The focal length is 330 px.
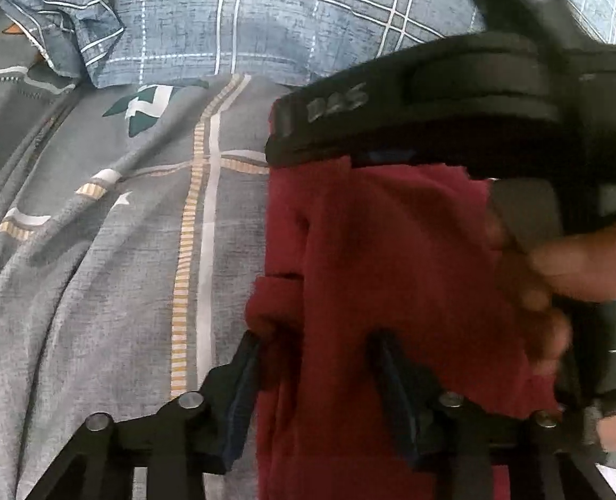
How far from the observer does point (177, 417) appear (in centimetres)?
6.9

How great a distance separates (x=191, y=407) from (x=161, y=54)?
0.283 m

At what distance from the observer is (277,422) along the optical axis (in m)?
0.103

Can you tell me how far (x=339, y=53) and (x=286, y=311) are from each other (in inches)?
9.16

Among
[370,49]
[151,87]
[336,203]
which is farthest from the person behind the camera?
[370,49]

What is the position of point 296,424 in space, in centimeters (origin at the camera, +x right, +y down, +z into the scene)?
(-0.4, 5.7, 9.9)

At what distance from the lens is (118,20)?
20.5cm

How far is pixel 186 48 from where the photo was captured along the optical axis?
237mm

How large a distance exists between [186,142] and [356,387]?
6.64 inches

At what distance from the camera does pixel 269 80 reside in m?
0.257

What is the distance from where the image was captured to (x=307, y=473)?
3.46 inches

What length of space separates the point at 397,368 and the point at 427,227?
0.083 m

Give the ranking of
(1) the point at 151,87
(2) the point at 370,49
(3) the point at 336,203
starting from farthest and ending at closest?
1. (2) the point at 370,49
2. (1) the point at 151,87
3. (3) the point at 336,203

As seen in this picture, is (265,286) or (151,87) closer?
(265,286)

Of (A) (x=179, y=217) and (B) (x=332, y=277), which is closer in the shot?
(B) (x=332, y=277)

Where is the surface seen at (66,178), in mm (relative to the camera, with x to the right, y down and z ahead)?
(-144, -43, 159)

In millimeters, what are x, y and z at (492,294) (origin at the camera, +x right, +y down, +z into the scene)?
(87, 21, 140)

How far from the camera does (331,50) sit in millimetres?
248

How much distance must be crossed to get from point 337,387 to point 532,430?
6.4 cm

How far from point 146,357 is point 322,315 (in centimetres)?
7.0

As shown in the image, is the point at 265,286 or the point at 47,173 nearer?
the point at 265,286

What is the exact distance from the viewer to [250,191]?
0.181 m

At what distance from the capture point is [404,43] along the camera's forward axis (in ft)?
0.815
